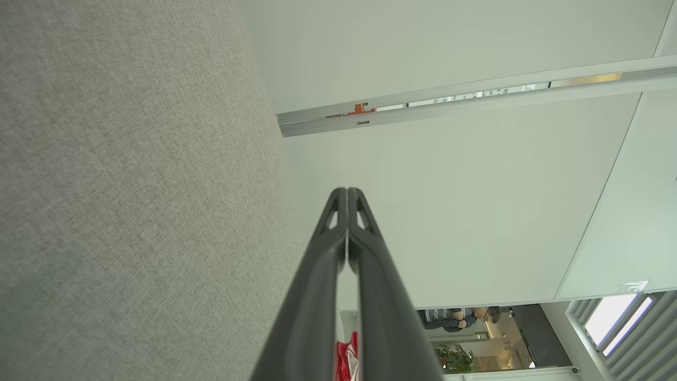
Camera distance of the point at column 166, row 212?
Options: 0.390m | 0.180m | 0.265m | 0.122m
0.180m
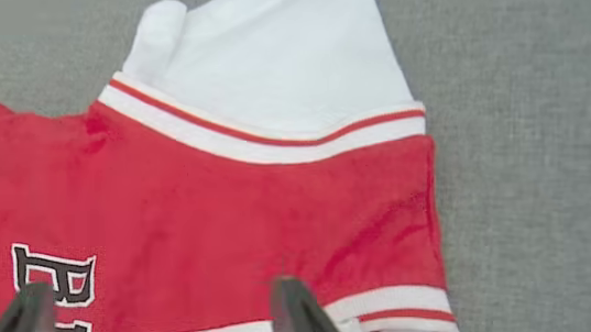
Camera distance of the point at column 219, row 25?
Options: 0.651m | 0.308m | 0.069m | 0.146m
0.308m
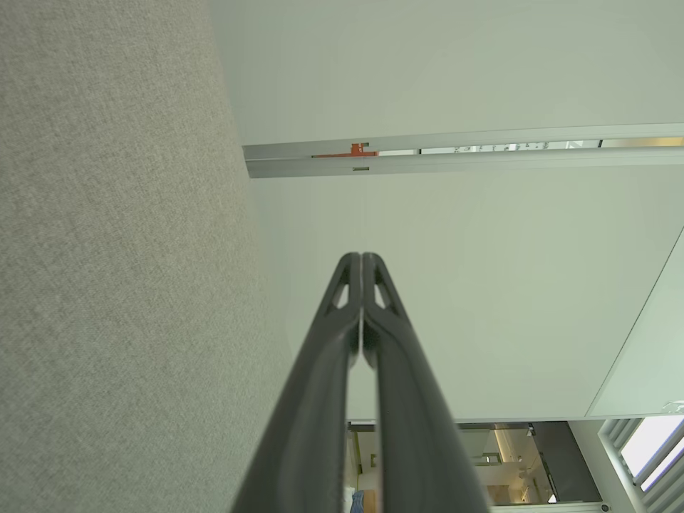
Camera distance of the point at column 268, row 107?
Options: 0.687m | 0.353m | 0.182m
0.687m
